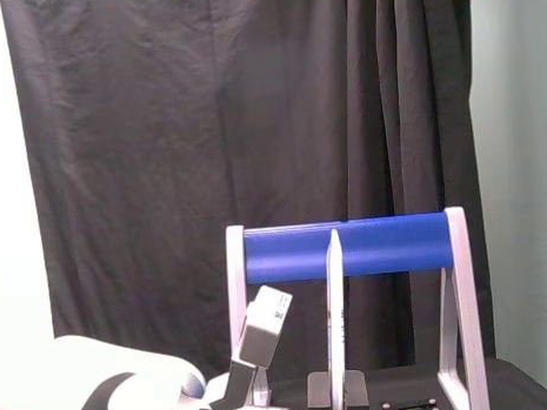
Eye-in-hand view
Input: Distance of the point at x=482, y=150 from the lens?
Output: About 130.6 cm
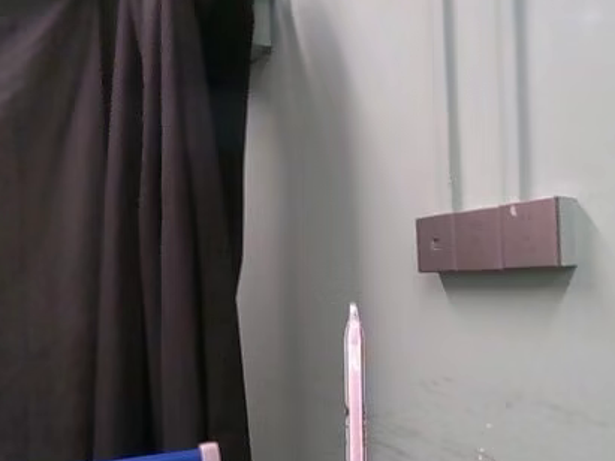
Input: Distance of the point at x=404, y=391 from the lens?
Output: About 101.0 cm
